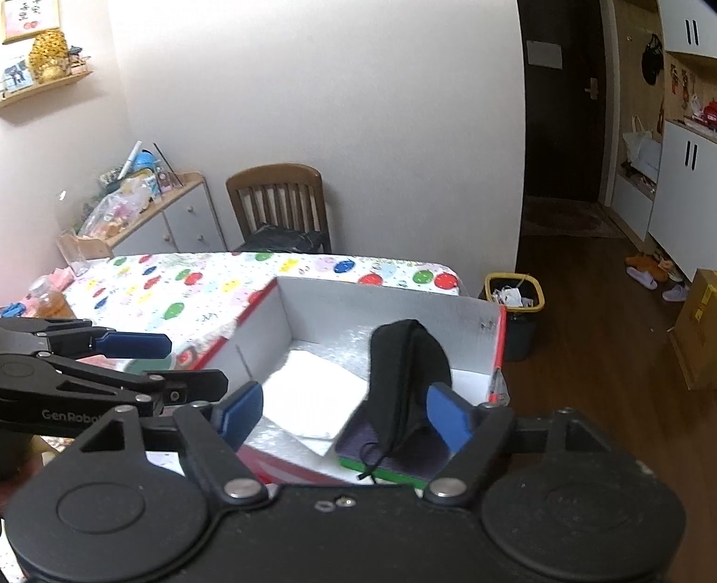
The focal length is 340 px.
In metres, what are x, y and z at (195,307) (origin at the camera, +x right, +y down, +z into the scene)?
(-0.297, 0.027, 0.586)

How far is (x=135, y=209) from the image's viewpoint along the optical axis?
3.371ft

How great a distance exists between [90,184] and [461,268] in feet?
5.06

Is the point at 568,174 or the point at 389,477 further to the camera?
the point at 568,174

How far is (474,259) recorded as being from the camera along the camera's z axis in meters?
1.36

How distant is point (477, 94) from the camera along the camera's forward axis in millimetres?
985

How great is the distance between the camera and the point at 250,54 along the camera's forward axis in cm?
102.0

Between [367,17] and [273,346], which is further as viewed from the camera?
[367,17]

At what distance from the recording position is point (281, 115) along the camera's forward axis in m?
1.15

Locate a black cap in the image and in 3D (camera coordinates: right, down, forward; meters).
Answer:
[408, 362], at (0.043, 0.060, 0.289)

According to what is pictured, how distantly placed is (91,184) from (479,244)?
1.56 m

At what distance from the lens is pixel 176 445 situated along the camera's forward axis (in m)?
0.08

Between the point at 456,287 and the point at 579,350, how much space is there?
1.15 metres

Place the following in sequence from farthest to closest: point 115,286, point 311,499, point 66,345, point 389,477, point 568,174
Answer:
point 568,174 > point 115,286 > point 389,477 > point 66,345 > point 311,499

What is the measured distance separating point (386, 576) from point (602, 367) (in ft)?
5.21

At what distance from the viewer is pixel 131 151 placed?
125.8 cm

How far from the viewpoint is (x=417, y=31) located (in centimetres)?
89.5

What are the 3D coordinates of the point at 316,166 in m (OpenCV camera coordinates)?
(-0.156, -0.476, 1.259)
